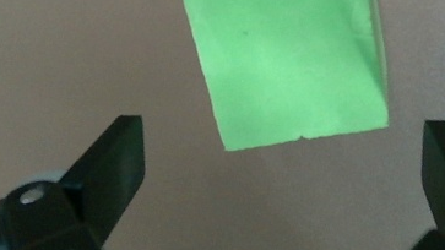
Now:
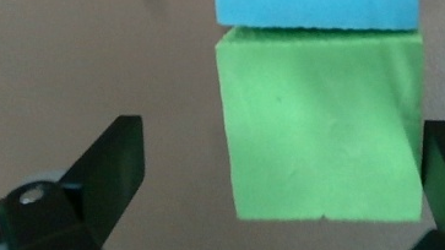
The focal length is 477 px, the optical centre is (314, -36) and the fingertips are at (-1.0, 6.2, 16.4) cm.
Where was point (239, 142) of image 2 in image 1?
[216, 79]
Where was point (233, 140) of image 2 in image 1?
[211, 78]
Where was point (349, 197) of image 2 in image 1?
[322, 115]
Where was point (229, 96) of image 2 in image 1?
[201, 36]
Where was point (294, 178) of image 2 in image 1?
[270, 104]
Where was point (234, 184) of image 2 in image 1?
[218, 120]
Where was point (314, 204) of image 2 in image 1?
[292, 126]
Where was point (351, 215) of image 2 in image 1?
[325, 131]
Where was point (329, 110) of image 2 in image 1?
[291, 36]
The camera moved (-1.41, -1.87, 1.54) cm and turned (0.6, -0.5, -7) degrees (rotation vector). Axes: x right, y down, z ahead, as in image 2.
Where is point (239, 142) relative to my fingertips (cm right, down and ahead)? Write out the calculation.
Same point in image 1: (216, 79)
Lens distortion: small
Without the rotation = (216, 79) rotated by (-0.6, 0.5, 7) degrees = (207, 71)
Disparity in y = 71 − 142 = -71 px
Pixels from centre = 71 − (-36) = 107 px
Depth = (focal length × move down − pixels from centre × move ahead) / disparity = (477 × (-1.87) − 107 × 1.54) / (-71) = (-891.99 − 164.78) / (-71) = -1056.77 / (-71) = 14.9 cm
Right of the camera = (x − centre x) × depth / focal length = (239 − 314) × 14.9 / 477 = -2.3 cm
Down from the camera = (y − centre y) × depth / focal length = (142 − (-36)) × 14.9 / 477 = 5.6 cm
From the fingertips = (right, down, depth) − fingertips = (-2.3, 5.6, 14.9) − (-1.0, 6.2, 16.4) = (-1.3, -0.6, -1.5) cm
Between the fingers? yes
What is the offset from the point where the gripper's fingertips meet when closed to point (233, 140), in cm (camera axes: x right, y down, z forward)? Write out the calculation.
Same point in image 1: (211, 78)
Lens distortion: small
Without the rotation = (211, 78) rotated by (-0.6, 0.5, 7) degrees = (202, 70)
Disparity in y = 70 − 140 = -70 px
Pixels from centre = 70 − (-36) = 106 px
Depth = (focal length × move down − pixels from centre × move ahead) / disparity = (477 × (-1.87) − 106 × 1.54) / (-70) = (-891.99 − 163.24) / (-70) = -1055.23 / (-70) = 15.1 cm
Right of the camera = (x − centre x) × depth / focal length = (233 − 314) × 15.1 / 477 = -2.6 cm
Down from the camera = (y − centre y) × depth / focal length = (140 − (-36)) × 15.1 / 477 = 5.6 cm
From the fingertips = (right, down, depth) − fingertips = (-2.6, 5.6, 15.1) − (-1.0, 6.2, 16.4) = (-1.6, -0.6, -1.3) cm
Between the fingers? yes
